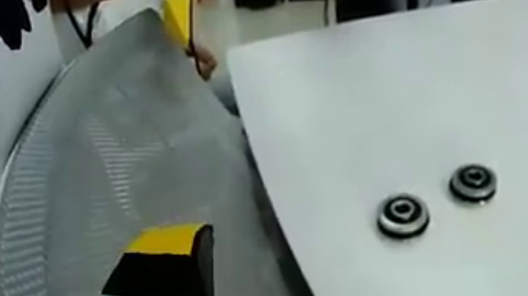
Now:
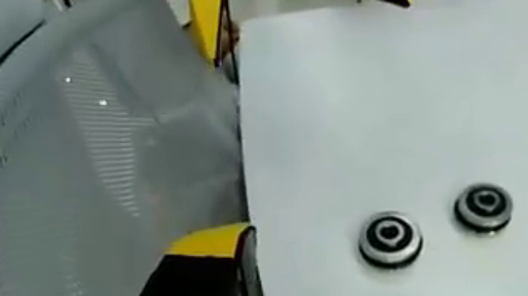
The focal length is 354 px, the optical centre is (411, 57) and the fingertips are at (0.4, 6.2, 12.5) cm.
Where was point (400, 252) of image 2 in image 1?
[412, 224]
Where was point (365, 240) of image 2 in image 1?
[382, 216]
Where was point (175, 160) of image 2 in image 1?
[189, 181]
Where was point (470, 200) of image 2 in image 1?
[461, 177]
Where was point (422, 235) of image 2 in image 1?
[428, 209]
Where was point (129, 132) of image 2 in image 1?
[145, 157]
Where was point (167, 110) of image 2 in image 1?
[174, 135]
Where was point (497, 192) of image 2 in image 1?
[482, 169]
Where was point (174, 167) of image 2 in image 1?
[189, 188]
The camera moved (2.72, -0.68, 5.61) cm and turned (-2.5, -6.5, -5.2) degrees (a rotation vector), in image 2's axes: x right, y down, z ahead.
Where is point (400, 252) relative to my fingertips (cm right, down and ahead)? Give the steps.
Same point in image 1: (412, 224)
Lens distortion: too large to triangulate
Depth ≈ 20.4 cm
Right of the camera ≈ -0.7 cm
Down from the camera ≈ 12.6 cm
Offset = (right, down, depth) − fingertips = (-0.7, 12.6, 20.4) − (0.4, 6.2, 12.5) = (-1.1, 6.4, 7.9) cm
Is that point where the fingertips would close? no
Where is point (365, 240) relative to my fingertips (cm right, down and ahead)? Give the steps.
Same point in image 1: (382, 216)
Lens distortion: large, but it mostly cancels out here
Without the rotation = (382, 216) rotated by (2.5, 6.5, 5.2) degrees = (409, 196)
Shift in x = 409 − 365 = 44 px
Pixels from centre = 409 − 411 = -2 px
Depth = (focal length × move right − pixels from centre × move ahead) ÷ shift = (354 × 2.72 − (-2) × 5.61) ÷ 44 = (962.88 − (-11.22)) ÷ 44 = 974.1 ÷ 44 = 22.1 cm
Right of the camera ≈ -3.2 cm
Down from the camera ≈ 12.7 cm
Offset = (right, down, depth) − fingertips = (-3.2, 12.7, 22.1) − (0.4, 6.2, 12.5) = (-3.6, 6.5, 9.6) cm
Is that point where the fingertips would close? no
